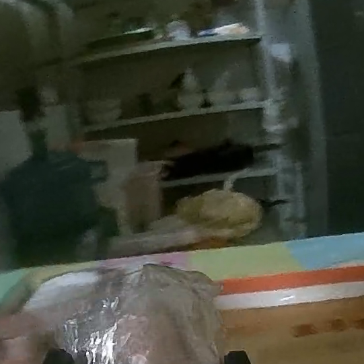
The distance of the surface at [73, 106] from the surface at [115, 54] is about 1.1 feet.
The distance of the surface at [101, 70] from the surface at [201, 200] is about 3.7 feet.
The distance of the surface at [236, 324] from the surface at [326, 299] is about 0.3 feet.
From the camera's viewpoint, the farther of the surface at [115, 54] and the surface at [201, 200] is the surface at [115, 54].
The surface at [236, 324] appears at a camera distance of 1.1 feet.
Of the surface at [86, 208] and the surface at [101, 70], the one farther from the camera is the surface at [101, 70].
